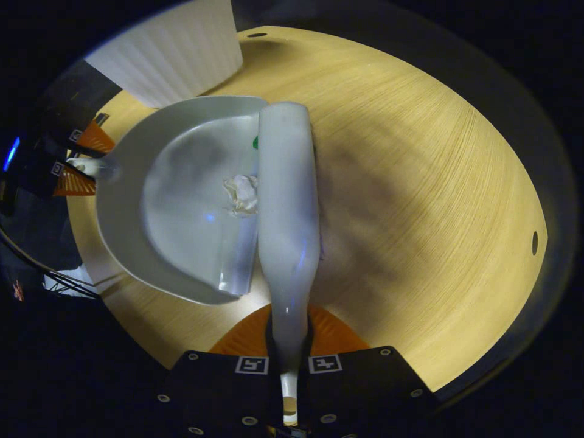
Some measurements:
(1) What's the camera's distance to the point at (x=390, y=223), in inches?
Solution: Roughly 7.2 inches.
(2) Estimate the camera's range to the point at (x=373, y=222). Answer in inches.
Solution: I'd estimate 7.2 inches.
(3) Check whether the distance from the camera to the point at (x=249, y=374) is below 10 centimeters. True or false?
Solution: true
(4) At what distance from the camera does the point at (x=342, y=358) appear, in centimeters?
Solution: Somewhere near 6.3 centimeters.
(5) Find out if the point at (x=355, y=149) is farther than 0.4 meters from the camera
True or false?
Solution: false
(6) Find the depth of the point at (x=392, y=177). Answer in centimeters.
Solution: It's about 18.8 centimeters away.
